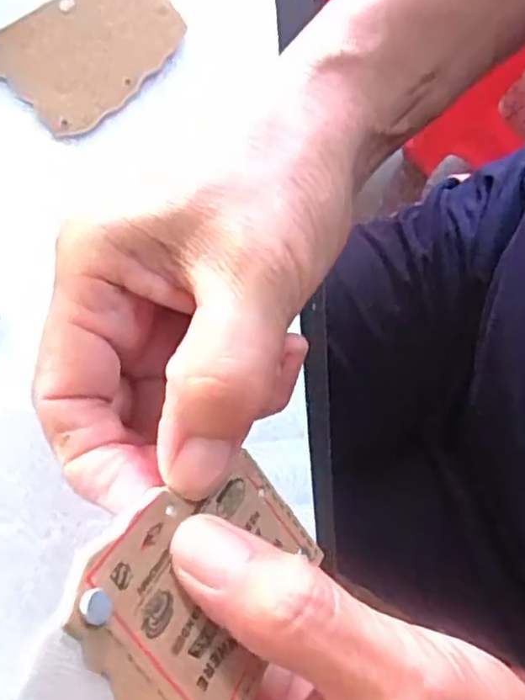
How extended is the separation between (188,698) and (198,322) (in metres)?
0.084

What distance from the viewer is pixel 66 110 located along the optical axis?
0.264 metres

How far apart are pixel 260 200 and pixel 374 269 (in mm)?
259

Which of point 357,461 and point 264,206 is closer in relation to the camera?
point 264,206

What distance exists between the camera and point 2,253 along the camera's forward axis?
25.3cm

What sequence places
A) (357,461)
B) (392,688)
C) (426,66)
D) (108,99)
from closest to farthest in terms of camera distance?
(392,688) → (426,66) → (108,99) → (357,461)

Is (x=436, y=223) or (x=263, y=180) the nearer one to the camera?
(x=263, y=180)

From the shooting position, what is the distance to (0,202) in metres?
0.257

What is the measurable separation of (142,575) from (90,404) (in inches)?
1.82

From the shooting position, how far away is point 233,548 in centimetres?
15.6

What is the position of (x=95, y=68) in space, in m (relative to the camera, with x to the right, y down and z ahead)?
(-0.067, -0.114, 0.266)

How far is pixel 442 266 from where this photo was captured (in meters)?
0.414

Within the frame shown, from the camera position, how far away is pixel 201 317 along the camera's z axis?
16.0 centimetres

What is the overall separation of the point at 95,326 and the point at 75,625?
0.071 metres

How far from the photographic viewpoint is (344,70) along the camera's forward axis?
191mm

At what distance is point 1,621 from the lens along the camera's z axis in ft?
0.787

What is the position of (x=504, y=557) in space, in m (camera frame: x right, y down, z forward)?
(0.136, 0.117, 0.382)

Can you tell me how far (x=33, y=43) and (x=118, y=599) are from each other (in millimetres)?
227

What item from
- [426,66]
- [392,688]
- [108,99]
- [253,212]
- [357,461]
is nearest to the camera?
[392,688]

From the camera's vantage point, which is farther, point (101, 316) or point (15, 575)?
point (15, 575)

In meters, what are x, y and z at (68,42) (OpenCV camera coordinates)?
(-0.079, -0.125, 0.268)

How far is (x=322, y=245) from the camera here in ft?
0.558

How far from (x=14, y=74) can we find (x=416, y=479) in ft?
0.991
